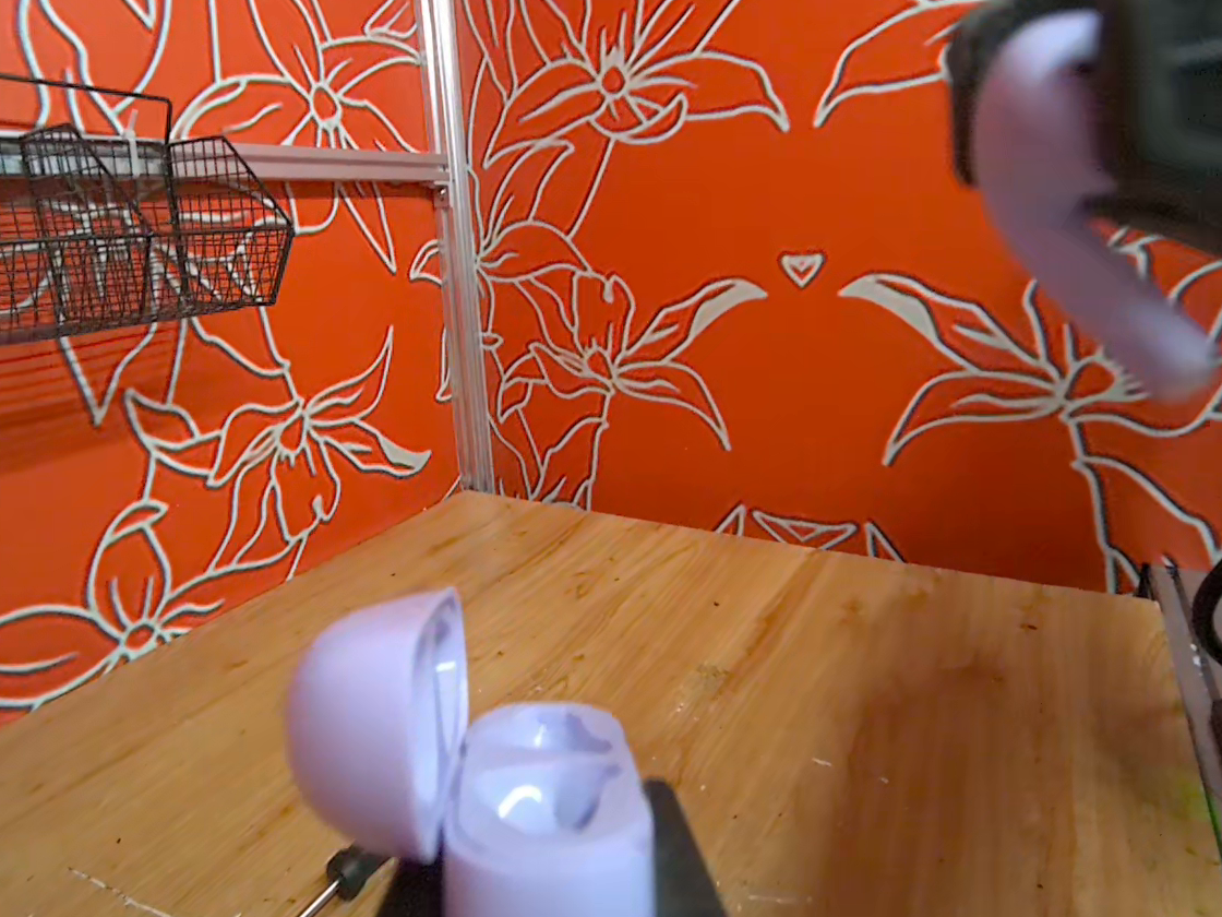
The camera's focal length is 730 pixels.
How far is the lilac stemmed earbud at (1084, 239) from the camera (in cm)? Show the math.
Physical size ~ 3.1 cm
Edge pixels: (1013, 34), (1136, 385)
Apparent size = sqrt((1136 - 1013)**2 + (385 - 34)**2) = 372 px
Distance = focal length * physical size / apparent size = 730 * 3.1 / 372 = 6.1 cm
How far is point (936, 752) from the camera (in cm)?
43.6
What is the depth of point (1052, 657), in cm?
51.5
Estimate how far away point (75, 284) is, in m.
0.586
